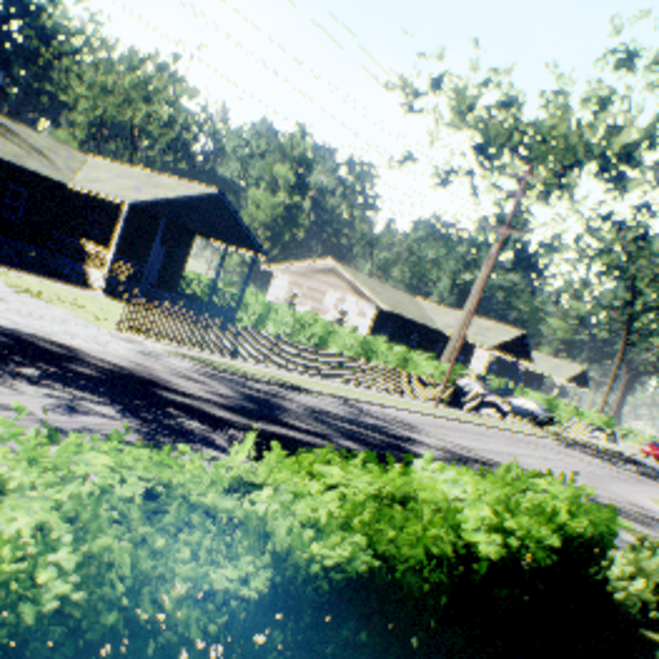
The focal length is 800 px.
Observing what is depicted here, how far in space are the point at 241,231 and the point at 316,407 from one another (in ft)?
71.2

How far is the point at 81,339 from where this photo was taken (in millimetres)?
20059

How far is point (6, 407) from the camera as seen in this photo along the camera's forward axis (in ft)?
35.6

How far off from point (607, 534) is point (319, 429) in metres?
11.3

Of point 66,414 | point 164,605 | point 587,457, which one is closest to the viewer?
point 164,605

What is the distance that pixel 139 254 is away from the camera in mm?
45144

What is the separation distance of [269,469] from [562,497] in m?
4.96

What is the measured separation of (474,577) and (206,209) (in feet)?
122

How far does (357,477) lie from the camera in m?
5.76

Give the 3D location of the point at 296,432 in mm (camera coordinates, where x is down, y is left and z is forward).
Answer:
(2400, 810, 18059)

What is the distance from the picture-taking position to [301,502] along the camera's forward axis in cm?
432

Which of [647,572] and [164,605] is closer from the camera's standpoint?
[164,605]

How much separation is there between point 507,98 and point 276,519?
47751mm

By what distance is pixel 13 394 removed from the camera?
11738 millimetres

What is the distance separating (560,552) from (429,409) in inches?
1226

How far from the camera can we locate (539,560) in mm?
6647

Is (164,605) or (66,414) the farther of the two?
(66,414)

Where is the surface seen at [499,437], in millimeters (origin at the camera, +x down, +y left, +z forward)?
(5231, -7707, 38251)

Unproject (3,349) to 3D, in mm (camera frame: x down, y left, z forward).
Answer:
(422, 6384, 15015)

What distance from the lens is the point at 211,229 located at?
1659 inches

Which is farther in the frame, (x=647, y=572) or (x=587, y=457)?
(x=587, y=457)

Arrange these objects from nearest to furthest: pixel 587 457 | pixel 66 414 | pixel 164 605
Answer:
pixel 164 605 < pixel 66 414 < pixel 587 457

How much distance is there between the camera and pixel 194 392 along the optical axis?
60.3 ft
